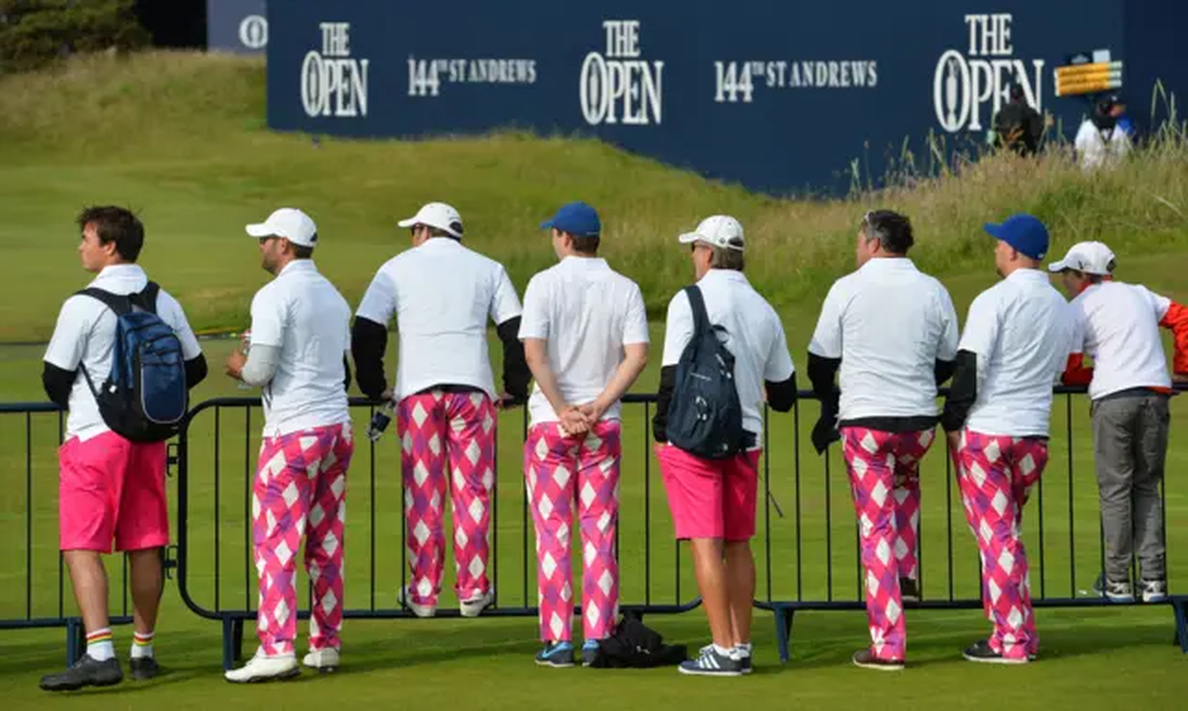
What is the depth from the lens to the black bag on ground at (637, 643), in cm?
1954.7
